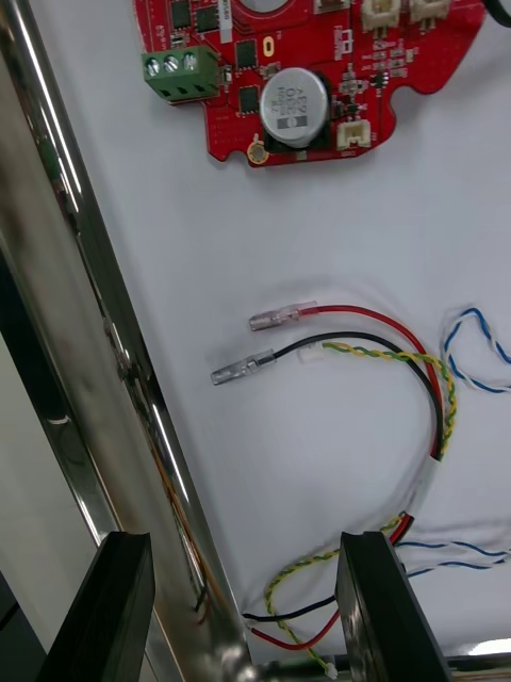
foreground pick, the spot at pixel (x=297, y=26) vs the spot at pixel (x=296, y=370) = spot at pixel (x=297, y=26)
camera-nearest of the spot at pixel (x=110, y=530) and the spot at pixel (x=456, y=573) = spot at pixel (x=110, y=530)
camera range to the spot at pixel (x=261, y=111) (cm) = 9.9
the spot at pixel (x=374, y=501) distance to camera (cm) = 15.9
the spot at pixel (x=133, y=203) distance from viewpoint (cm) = 13.2
